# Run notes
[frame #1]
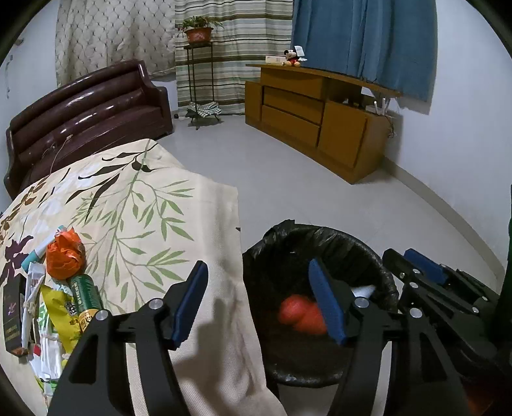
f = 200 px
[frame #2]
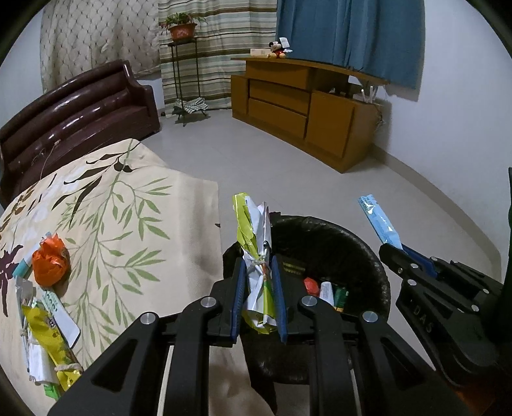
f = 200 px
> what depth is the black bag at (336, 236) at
Estimated at 29.8 cm.
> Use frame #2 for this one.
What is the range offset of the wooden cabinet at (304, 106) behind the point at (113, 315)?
by 111.7 cm
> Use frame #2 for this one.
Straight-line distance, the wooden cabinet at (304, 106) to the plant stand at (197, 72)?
135.8 cm or so.
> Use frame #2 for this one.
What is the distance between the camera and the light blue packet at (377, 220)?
About 16.7 cm from the camera.
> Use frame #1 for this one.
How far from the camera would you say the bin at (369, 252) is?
The depth is 27.5 cm.
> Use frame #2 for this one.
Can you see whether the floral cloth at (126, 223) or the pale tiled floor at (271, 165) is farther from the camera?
The pale tiled floor is further.
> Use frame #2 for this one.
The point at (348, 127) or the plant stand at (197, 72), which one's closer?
Pretty sure it's the point at (348, 127).
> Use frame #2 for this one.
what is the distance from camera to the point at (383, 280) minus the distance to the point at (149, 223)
By about 5.9 cm.
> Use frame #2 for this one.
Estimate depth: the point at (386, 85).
107.2 cm, roughly.
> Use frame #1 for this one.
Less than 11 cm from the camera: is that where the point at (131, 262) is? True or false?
False
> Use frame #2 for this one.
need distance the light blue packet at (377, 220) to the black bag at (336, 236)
Looks like 13.6 cm.
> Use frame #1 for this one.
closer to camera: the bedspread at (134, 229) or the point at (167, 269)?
It looks like the point at (167, 269) is nearer.
